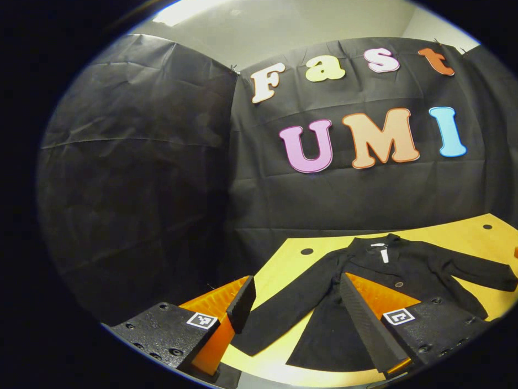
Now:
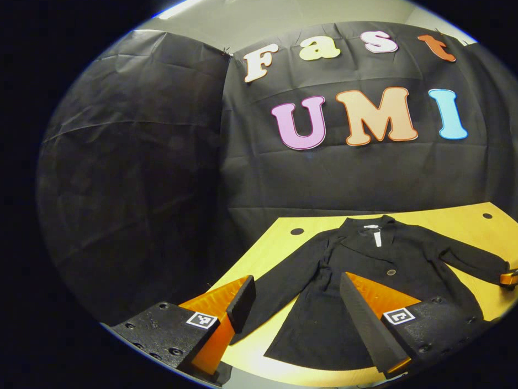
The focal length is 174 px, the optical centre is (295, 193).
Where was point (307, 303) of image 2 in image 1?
[323, 315]
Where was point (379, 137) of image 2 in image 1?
[383, 159]
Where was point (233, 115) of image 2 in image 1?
[241, 137]
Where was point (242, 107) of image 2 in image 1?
[250, 128]
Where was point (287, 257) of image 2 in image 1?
[300, 275]
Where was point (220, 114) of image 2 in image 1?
[228, 135]
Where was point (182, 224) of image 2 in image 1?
[193, 243]
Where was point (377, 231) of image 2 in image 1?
[384, 249]
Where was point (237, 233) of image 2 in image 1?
[246, 254]
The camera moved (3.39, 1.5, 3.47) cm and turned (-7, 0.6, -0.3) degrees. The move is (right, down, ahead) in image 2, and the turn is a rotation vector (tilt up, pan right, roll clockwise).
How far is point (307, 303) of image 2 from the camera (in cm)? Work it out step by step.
Same point in image 1: (323, 315)
Lens distortion: too large to triangulate
Depth by eye ≈ 30.4 cm
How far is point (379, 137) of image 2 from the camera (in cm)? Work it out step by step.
Same point in image 1: (383, 159)
Lens distortion: too large to triangulate
Depth by eye ≈ 67.8 cm
